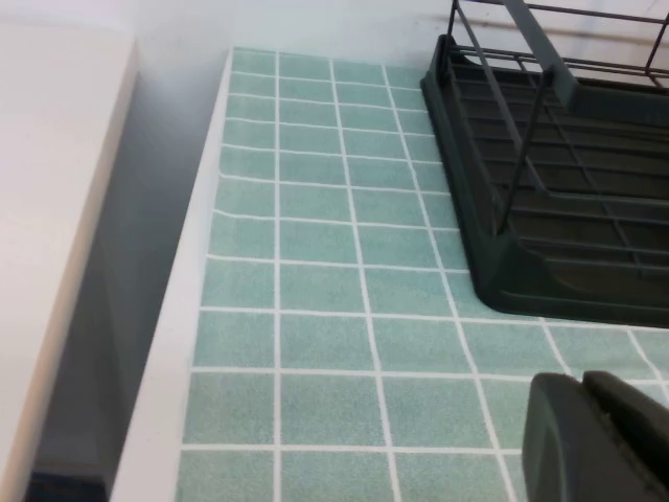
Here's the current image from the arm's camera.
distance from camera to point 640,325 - 37.9cm
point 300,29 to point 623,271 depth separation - 16.7cm
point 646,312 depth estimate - 37.3cm
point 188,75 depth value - 56.5cm
